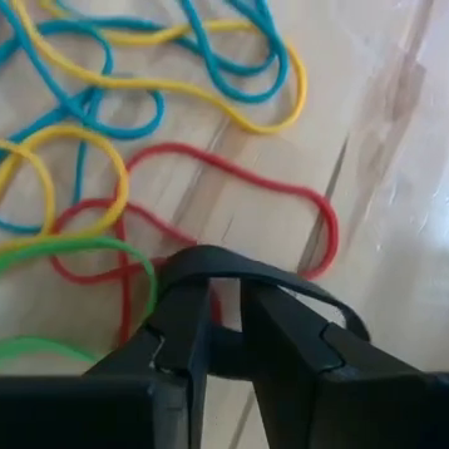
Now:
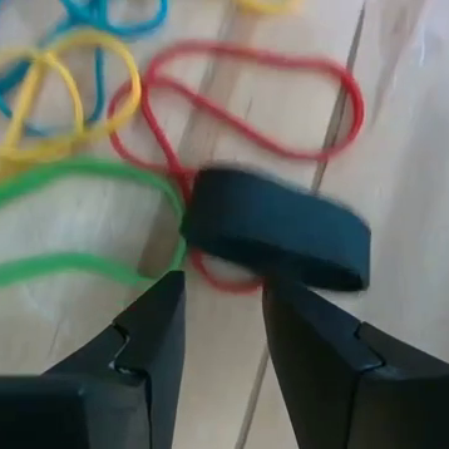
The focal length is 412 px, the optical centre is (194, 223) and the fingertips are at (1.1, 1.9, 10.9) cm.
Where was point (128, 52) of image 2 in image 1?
[116, 153]
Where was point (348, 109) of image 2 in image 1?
[323, 238]
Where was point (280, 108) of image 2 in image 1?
[261, 226]
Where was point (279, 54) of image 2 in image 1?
[265, 176]
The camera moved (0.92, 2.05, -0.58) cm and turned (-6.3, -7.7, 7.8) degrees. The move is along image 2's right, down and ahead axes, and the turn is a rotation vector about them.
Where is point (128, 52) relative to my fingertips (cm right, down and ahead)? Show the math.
In image 1: (116, 153)
Lens distortion: small
With the camera's turn undone = (116, 153) rotated by (6.3, 7.7, -7.8) degrees = (159, 115)
Parallax in y = 115 - 52 = 63 px
Pixels from centre = 115 - 223 = -108 px
Depth = (focal length * move down - pixels from centre * move ahead) / parallax = (412 * 2.05 - (-108) * (-0.58)) / 63 = (844.6 - 62.64) / 63 = 781.96 / 63 = 12.4 cm
Right of the camera = (x - centre x) * depth / focal length = (128 - 194) * 12.4 / 412 = -2.0 cm
Down from the camera = (y - centre y) * depth / focal length = (52 - 223) * 12.4 / 412 = -5.1 cm
Offset = (right, down, depth) - fingertips = (-2.0, -5.1, 12.4) - (1.1, 1.9, 10.9) = (-3.1, -7.0, 1.5) cm
Between the fingers? no
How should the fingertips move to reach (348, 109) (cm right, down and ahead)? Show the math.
In image 1: (323, 238)
Lens distortion: small
With the camera's turn undone = (323, 238) rotated by (6.3, 7.7, -7.8) degrees = (385, 170)
Parallax in y = 170 - 109 = 61 px
Pixels from centre = 170 - 223 = -53 px
Depth = (focal length * move down - pixels from centre * move ahead) / parallax = (412 * 2.05 - (-53) * (-0.58)) / 61 = (844.6 - 30.74) / 61 = 813.86 / 61 = 13.3 cm
Right of the camera = (x - centre x) * depth / focal length = (348 - 194) * 13.3 / 412 = 5.0 cm
Down from the camera = (y - centre y) * depth / focal length = (109 - 223) * 13.3 / 412 = -3.7 cm
Offset = (right, down, depth) - fingertips = (5.0, -3.7, 13.3) - (1.1, 1.9, 10.9) = (3.9, -5.6, 2.4) cm
Between the fingers? no
